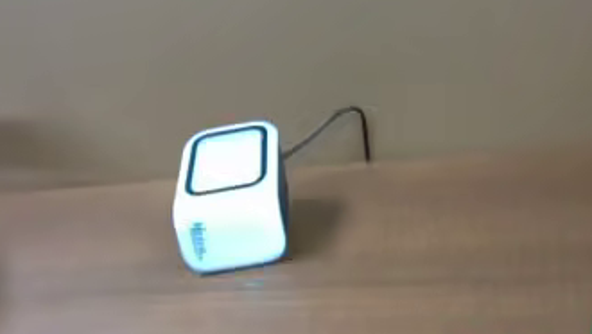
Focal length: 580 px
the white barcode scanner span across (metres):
0.093
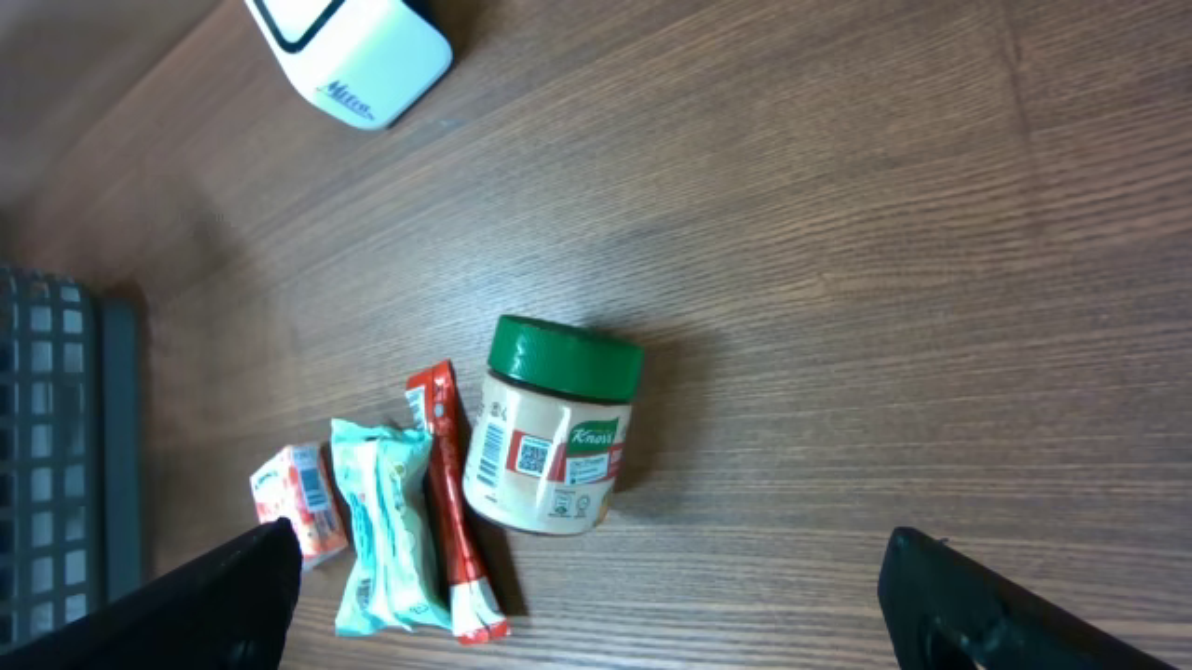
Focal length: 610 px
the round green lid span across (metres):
0.026
